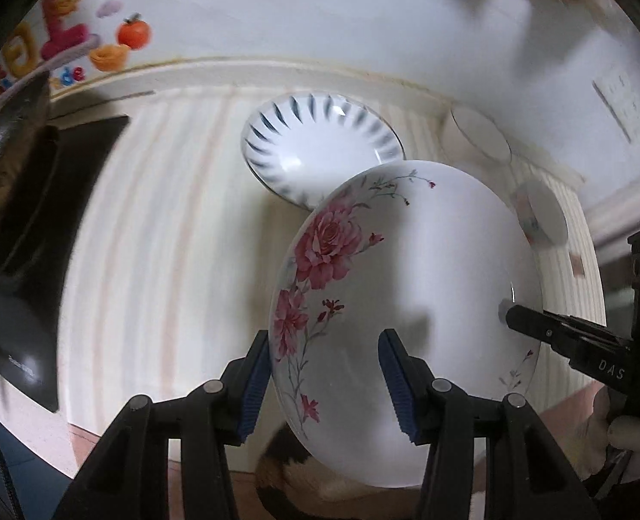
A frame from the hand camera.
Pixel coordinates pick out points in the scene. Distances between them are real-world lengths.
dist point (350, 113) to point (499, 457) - 15.7 inches
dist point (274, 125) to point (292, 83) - 4.2 inches
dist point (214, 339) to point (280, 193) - 6.6 inches
